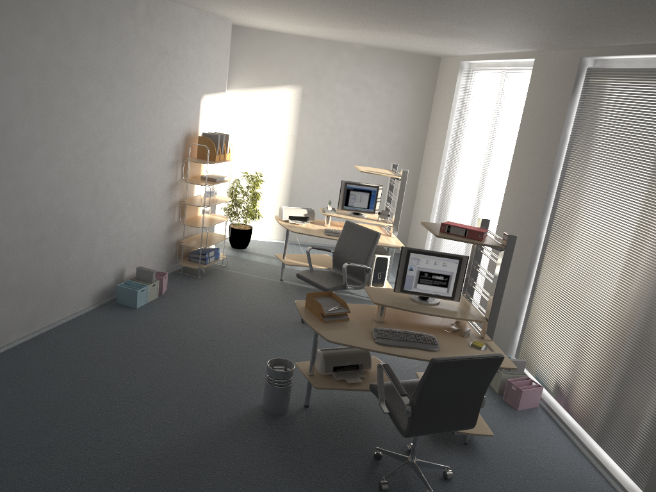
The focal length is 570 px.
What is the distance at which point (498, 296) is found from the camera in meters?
4.21

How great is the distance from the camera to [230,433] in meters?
3.97

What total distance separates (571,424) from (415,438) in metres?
1.68

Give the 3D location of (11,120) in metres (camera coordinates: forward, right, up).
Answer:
(4.24, -2.36, 0.94)

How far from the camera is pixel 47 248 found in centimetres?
486

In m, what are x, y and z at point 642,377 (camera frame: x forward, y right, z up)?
(3.93, 2.18, -0.91)

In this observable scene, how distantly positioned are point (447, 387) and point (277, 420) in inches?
57.7

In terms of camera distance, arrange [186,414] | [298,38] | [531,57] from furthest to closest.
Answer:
[298,38]
[531,57]
[186,414]

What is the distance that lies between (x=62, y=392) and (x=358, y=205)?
400 cm

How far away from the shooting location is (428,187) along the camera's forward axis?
8.30 m

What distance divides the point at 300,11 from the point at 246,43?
9.97 ft

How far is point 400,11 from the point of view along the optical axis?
4.11 meters

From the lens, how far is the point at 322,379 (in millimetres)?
4304

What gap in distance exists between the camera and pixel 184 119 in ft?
21.1

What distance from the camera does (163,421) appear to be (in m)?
4.00

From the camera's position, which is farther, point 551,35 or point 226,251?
point 226,251

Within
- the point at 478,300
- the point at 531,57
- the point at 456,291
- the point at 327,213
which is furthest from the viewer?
the point at 327,213

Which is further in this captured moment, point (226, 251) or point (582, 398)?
point (226, 251)

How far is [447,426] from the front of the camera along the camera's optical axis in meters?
3.46

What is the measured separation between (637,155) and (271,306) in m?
3.79

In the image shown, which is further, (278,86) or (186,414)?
(278,86)

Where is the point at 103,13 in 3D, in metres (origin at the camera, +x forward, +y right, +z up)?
(4.89, -1.93, 2.00)

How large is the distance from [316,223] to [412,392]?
11.9ft
